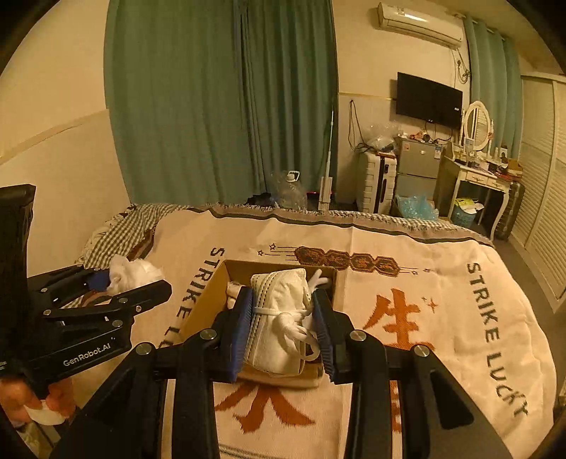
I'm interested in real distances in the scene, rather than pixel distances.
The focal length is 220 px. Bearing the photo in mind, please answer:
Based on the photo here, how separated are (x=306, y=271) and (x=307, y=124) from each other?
1.973 metres

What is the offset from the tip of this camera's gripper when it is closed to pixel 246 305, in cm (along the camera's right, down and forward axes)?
(-1.8, -0.4, -3.0)

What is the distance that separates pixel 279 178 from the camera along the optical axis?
6.700ft

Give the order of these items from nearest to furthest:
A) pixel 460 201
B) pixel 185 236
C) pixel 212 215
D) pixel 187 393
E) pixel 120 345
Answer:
pixel 187 393
pixel 120 345
pixel 185 236
pixel 212 215
pixel 460 201

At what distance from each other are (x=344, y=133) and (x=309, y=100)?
1.588 feet

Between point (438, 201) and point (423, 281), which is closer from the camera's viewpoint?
point (423, 281)

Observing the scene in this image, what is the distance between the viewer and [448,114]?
137.1 cm

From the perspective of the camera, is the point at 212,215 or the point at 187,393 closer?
the point at 187,393

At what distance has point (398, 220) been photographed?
25.19 inches

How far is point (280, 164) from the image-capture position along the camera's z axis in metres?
2.238

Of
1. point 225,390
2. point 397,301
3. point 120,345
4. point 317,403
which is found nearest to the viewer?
point 120,345

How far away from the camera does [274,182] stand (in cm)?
213.0

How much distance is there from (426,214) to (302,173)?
1.323m

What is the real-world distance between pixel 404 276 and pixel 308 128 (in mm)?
1918

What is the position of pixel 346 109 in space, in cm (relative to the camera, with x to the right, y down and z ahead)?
(59.8, -119.9, 174.1)

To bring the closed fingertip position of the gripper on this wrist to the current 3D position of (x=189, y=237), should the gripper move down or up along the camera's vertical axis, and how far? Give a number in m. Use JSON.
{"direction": "up", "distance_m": 0.036}

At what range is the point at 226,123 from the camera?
5.322 ft

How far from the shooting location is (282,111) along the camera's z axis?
75.01 inches

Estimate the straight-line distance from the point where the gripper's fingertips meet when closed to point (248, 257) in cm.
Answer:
42.2

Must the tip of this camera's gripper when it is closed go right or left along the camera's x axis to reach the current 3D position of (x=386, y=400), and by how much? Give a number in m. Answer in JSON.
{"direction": "right", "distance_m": 0.028}

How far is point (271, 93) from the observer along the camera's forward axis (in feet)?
5.954

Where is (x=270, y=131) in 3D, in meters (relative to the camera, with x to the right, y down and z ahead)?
(-0.124, -1.080, 2.051)

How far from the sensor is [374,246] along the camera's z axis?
1.788ft

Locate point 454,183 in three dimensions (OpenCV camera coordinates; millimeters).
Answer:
(1537, -482, 1461)

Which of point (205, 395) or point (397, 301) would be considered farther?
point (397, 301)

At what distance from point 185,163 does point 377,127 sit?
5.459 ft

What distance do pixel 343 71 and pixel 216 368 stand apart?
2242mm
